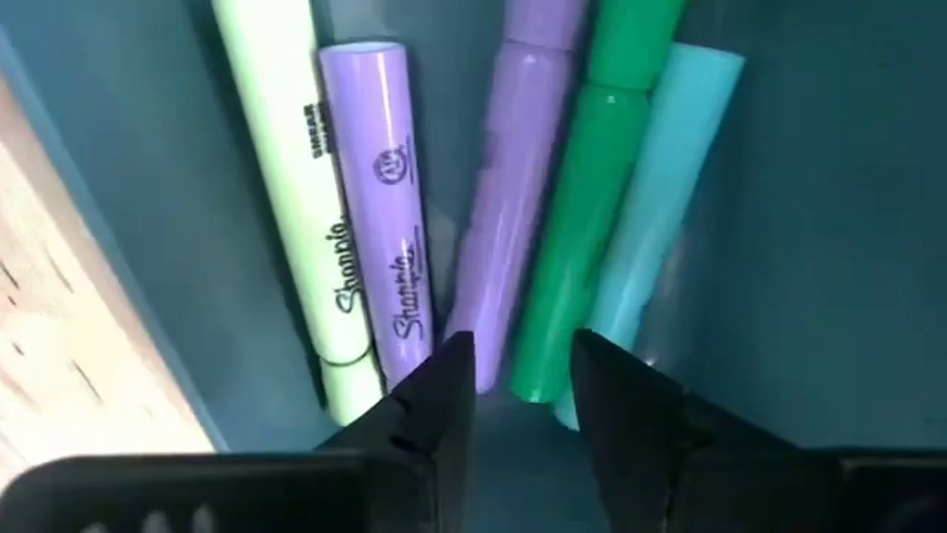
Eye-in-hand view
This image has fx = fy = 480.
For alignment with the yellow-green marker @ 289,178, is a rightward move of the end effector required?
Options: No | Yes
No
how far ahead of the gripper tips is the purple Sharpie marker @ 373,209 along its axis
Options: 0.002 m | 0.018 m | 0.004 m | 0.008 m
0.018 m
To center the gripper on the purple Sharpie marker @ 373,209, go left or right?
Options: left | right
left
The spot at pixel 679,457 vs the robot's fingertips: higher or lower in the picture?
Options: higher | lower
lower
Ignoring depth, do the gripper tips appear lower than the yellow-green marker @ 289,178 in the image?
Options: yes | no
yes
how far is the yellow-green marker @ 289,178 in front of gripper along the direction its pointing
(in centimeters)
1.2 cm
